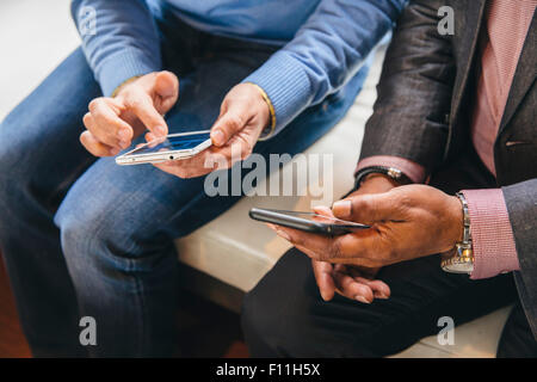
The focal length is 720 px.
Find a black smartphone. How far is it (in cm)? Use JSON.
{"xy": [306, 221], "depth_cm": 68.7}
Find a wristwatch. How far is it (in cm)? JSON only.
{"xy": [461, 247], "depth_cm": 75.5}
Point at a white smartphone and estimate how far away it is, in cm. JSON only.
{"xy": [167, 148], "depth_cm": 76.8}
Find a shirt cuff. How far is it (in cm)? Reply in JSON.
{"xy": [491, 234], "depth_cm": 73.9}
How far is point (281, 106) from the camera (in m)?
0.878
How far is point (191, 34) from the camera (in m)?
1.034
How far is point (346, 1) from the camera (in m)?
0.939
